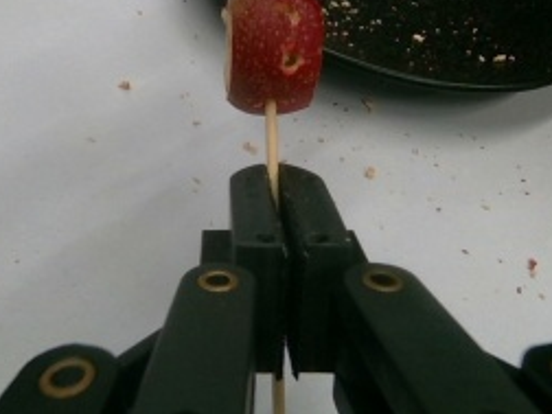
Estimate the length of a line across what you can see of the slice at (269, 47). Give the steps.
True span ~ 1.7 cm
Edges: (228, 47), (320, 47)
Apparent span = 320 - 228 = 92 px
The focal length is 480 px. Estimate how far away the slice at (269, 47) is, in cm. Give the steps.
Depth = focal length * true span / apparent span = 480 * 1.7 / 92 = 8.9 cm
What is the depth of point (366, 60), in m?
0.175
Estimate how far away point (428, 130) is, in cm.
19.0
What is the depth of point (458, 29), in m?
0.219
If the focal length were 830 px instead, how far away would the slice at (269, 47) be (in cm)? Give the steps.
Depth = focal length * true span / apparent span = 830 * 1.7 / 92 = 15.3 cm
